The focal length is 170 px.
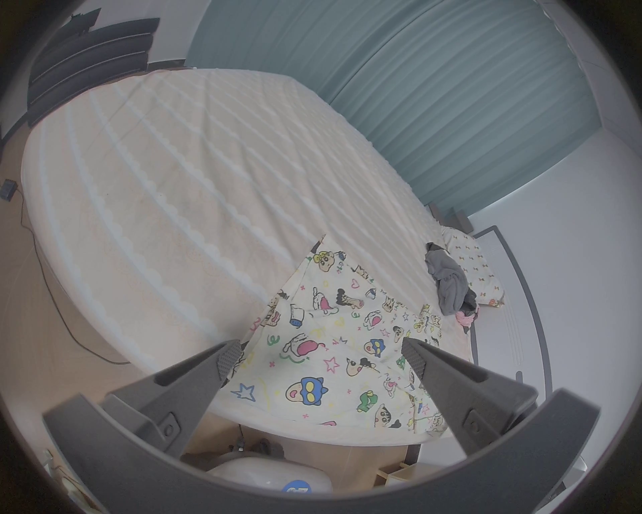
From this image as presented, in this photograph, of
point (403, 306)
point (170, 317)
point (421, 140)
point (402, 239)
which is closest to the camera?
point (170, 317)

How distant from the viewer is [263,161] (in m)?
0.345

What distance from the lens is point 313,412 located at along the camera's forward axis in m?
0.187

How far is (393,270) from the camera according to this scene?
0.473 metres

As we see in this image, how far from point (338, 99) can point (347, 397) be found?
1.668 metres

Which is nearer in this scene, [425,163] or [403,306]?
[403,306]

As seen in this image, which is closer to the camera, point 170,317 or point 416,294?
point 170,317

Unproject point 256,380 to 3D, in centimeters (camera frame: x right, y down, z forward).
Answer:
(-7.1, 14.0, 16.5)

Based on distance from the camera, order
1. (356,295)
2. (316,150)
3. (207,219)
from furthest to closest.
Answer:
1. (316,150)
2. (356,295)
3. (207,219)

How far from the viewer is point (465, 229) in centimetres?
128.5

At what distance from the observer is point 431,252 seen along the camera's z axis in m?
0.729

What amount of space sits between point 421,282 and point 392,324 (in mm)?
297

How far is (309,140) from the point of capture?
51.3 cm

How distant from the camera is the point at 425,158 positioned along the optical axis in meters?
1.209

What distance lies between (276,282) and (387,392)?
29.2 centimetres

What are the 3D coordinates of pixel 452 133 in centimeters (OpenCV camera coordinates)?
(105.2, -98.2, 97.2)

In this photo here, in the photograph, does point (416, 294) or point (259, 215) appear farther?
point (416, 294)

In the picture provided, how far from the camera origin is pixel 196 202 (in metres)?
0.221

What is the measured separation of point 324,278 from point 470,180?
71.78 inches

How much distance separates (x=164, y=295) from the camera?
15.5 cm

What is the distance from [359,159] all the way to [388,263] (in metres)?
0.511

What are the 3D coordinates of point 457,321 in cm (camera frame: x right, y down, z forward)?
(73.0, 34.1, 73.4)

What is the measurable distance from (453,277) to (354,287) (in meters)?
0.587
